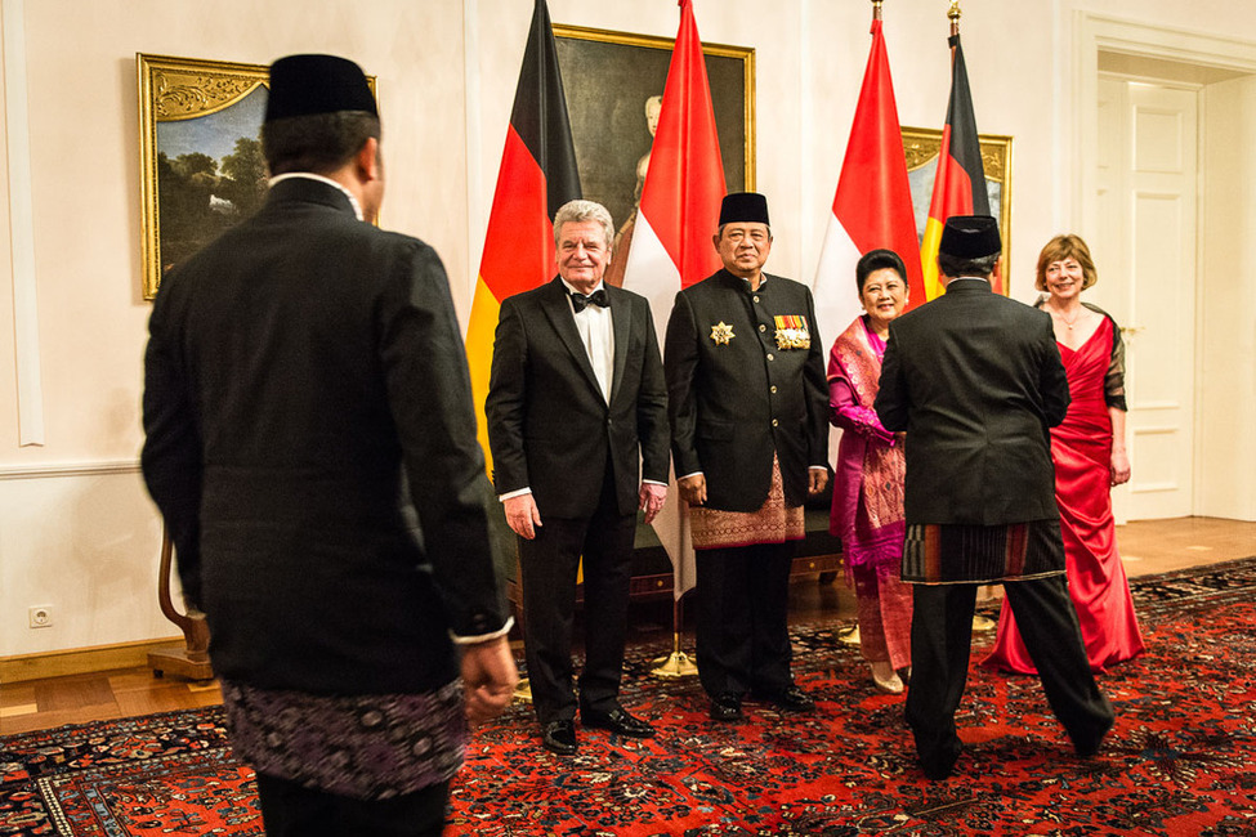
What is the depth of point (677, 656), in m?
3.94
